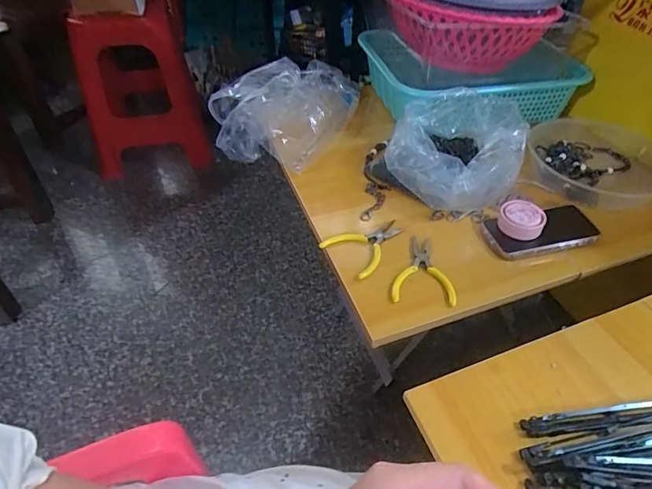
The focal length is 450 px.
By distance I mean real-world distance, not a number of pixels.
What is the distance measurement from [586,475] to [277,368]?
0.764 metres

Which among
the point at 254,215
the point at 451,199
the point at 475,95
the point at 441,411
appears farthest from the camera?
the point at 254,215

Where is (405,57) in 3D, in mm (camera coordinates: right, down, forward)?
(165, -384, 924)

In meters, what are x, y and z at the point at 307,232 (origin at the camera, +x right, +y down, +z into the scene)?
(-0.050, -0.035, 1.317)

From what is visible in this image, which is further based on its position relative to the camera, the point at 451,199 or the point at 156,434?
the point at 451,199

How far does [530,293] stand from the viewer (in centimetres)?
54.3

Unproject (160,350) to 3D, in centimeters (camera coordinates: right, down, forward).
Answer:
(-36.9, 23.9, 105.7)

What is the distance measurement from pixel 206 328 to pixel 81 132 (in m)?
0.949

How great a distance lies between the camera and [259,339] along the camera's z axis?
107.6cm

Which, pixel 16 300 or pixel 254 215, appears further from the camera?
pixel 254 215

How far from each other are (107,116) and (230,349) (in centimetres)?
92.0

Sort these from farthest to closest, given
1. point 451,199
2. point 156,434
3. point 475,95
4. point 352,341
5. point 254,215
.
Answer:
1. point 254,215
2. point 352,341
3. point 475,95
4. point 451,199
5. point 156,434

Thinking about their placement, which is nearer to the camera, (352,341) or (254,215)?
(352,341)

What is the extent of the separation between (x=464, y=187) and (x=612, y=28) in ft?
1.476

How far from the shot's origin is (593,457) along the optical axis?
342mm

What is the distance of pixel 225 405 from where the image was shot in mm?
960

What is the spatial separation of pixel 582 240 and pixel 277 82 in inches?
20.89

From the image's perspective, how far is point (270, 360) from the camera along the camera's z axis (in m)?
1.038

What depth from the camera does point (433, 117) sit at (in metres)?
0.704

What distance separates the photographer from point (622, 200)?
0.640 meters

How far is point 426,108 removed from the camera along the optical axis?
0.690m

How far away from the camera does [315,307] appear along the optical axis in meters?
1.139

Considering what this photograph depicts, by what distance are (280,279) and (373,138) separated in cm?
54.0
